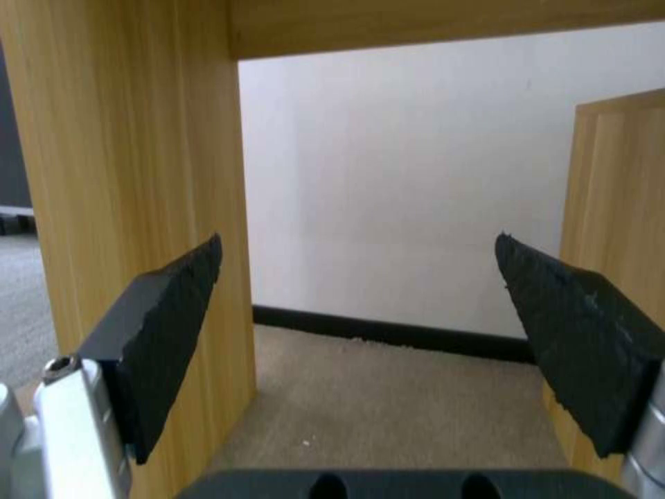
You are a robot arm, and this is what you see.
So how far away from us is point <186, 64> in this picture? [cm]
Its depth is about 51.8 centimetres.
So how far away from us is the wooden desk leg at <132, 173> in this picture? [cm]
Its depth is about 43.2 centimetres.
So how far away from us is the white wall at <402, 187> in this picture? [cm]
Its depth is about 87.6 centimetres.
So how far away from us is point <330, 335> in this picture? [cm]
Its depth is about 99.3 centimetres.
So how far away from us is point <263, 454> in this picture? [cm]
Its depth is about 64.4 centimetres.
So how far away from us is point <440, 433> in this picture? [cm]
Its depth is about 67.8 centimetres.
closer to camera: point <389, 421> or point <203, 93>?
Should be point <203, 93>.
